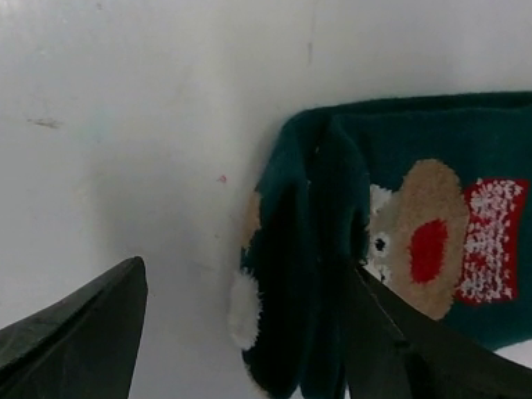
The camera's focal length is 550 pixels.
> Forward gap along the approach axis between gripper tips and the dark-teal fabric sock?
Approximately 2.6 cm.
> In image terms, is the dark-teal fabric sock left of the end effector?
No.
